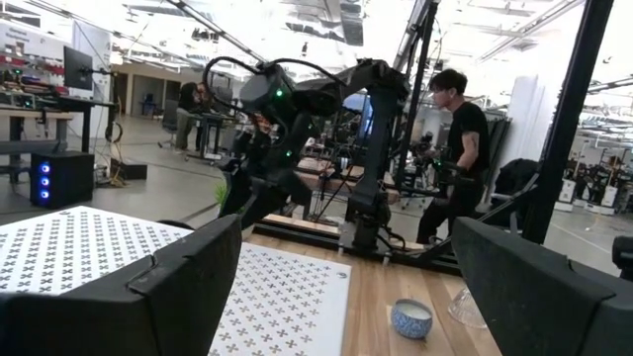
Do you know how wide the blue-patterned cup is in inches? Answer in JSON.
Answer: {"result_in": 2.4}
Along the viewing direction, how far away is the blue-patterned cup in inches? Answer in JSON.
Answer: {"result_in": 18.8}
